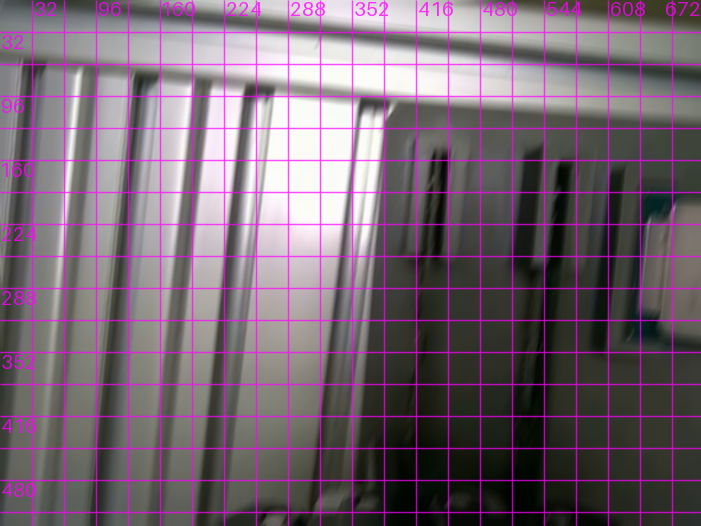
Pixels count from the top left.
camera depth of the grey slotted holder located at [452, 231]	16cm.
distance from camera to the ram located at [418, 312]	18cm.
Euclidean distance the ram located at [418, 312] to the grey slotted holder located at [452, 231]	3cm.
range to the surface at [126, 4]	19cm.
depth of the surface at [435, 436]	18cm.
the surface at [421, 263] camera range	18cm.
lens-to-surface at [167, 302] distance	20cm.
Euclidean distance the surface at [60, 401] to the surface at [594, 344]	19cm.
